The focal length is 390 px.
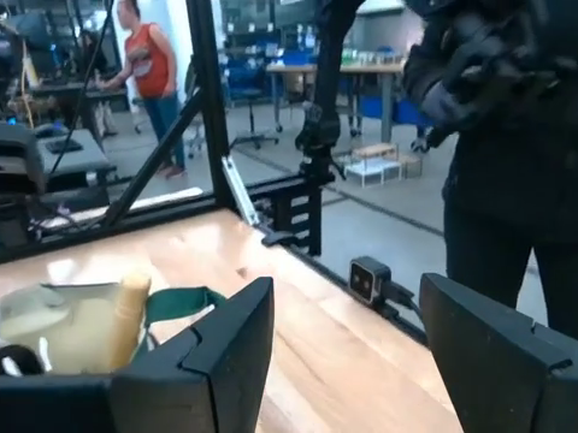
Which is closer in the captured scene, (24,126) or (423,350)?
(24,126)

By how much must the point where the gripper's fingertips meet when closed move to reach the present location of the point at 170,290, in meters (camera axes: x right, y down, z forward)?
(-0.091, 0.027, 0.142)

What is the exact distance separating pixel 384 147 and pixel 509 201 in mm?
3327

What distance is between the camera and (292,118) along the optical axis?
595.3 centimetres

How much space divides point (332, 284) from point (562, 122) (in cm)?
39.0

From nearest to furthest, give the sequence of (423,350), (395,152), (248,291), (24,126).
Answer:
(248,291) < (24,126) < (423,350) < (395,152)

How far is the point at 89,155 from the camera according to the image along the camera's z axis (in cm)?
107.1

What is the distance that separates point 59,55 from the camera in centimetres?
365.2

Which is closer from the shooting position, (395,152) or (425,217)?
(425,217)

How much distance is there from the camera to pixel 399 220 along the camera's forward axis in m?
2.81

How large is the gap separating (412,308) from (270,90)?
18.131ft

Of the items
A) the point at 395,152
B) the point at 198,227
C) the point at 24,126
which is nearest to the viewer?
the point at 24,126

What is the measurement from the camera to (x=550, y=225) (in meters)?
0.59

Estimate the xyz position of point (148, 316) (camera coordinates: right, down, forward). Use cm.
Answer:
(-8.3, 5.9, 23.3)

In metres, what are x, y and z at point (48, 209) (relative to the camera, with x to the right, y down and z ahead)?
(-0.452, -0.012, 0.751)

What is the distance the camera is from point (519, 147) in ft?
1.88

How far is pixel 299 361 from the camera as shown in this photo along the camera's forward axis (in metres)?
0.39

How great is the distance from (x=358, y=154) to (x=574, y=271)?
127.25 inches

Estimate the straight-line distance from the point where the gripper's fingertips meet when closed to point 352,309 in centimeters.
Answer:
37.7

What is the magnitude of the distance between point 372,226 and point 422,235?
35.0 centimetres

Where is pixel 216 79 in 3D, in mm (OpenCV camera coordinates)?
(-136, -257, 741)

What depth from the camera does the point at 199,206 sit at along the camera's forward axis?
80.7 cm

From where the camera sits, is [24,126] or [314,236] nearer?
[24,126]

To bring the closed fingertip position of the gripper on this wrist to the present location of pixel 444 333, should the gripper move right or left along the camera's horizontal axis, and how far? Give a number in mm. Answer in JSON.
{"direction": "right", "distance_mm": 20}

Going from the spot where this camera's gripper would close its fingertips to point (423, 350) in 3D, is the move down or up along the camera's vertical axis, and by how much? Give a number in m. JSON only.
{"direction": "down", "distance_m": 0.118}

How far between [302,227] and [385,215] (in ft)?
6.91

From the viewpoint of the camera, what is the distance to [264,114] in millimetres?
5758
